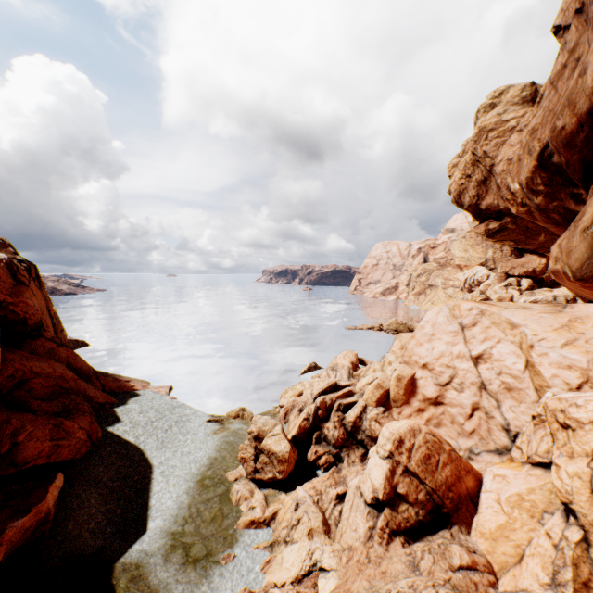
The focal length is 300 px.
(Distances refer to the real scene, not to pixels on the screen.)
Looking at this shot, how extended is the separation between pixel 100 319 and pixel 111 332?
1773 centimetres

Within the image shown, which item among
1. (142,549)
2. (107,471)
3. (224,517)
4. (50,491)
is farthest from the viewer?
(107,471)

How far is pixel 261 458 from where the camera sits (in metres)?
16.6

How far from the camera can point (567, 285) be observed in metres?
10.2

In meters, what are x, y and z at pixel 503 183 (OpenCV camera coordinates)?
(25.60, -13.92, 36.66)

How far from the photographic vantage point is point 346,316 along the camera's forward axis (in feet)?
260

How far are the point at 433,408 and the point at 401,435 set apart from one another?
533cm

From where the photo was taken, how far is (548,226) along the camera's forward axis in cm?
1262

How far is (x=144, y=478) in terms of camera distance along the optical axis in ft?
51.9

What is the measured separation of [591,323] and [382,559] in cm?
1219

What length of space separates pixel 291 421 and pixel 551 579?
14.5 metres

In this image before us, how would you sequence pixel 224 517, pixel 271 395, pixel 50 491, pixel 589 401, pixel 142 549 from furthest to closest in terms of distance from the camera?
pixel 271 395
pixel 224 517
pixel 142 549
pixel 50 491
pixel 589 401

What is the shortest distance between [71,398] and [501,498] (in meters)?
22.8

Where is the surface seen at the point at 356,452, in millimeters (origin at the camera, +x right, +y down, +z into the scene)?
(3477, 9083, 17250)

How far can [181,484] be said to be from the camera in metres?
15.7

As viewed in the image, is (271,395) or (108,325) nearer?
(271,395)

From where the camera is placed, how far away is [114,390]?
2720cm

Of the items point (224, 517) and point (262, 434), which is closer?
point (224, 517)

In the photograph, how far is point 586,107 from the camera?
7668 millimetres

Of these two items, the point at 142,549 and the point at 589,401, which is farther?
the point at 142,549

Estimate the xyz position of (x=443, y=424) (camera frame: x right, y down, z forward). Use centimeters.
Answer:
(772, 674, 1558)

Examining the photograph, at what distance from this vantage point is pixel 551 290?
213 ft

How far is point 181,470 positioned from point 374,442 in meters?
11.1
